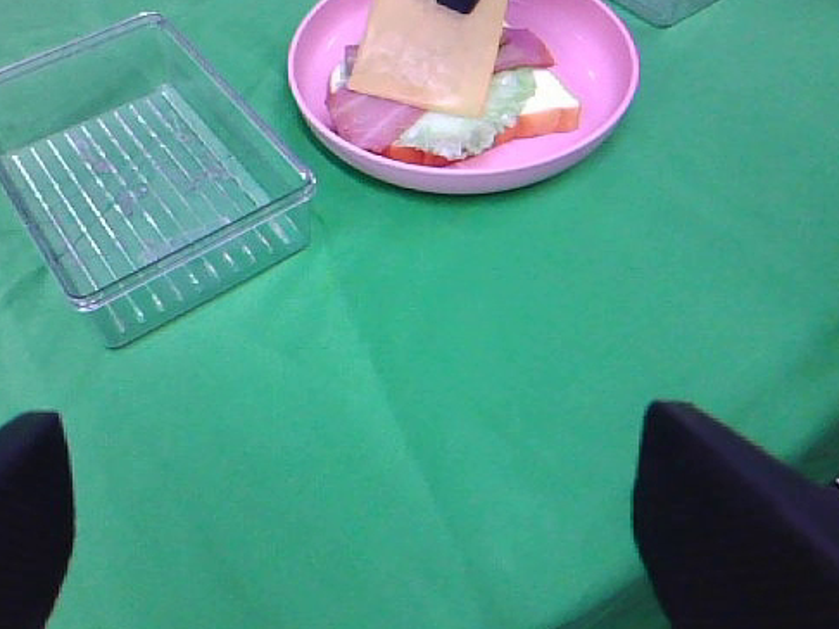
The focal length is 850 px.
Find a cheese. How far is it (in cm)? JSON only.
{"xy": [425, 54], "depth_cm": 48.8}
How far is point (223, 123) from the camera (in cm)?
50.8
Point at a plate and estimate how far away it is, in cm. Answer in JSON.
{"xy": [592, 47], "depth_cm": 54.3}
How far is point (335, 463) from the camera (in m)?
0.38
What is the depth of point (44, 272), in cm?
46.3
